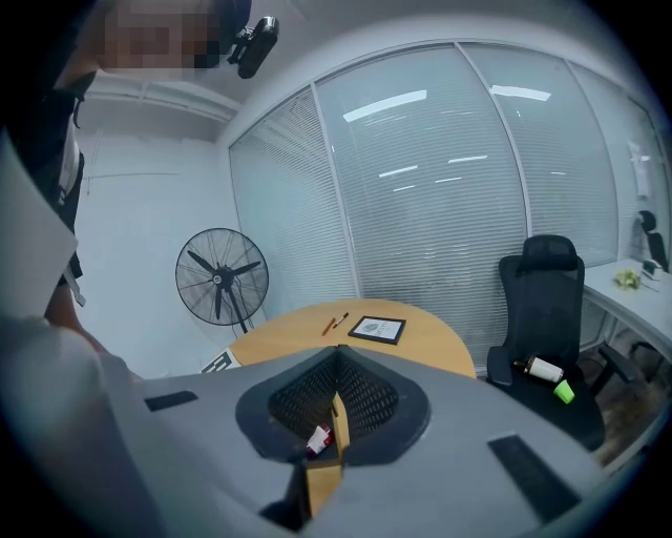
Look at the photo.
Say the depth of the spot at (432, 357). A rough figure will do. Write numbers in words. Forty centimetres
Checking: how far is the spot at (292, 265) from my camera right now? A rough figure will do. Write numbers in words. One hundred twenty-six centimetres
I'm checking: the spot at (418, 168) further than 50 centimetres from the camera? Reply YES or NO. YES
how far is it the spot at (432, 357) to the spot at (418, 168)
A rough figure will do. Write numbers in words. Ninety centimetres
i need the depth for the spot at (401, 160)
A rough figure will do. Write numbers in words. Seventy-six centimetres
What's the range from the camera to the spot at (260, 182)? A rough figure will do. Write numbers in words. One hundred nineteen centimetres
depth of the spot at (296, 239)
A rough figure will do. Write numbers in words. One hundred eighteen centimetres
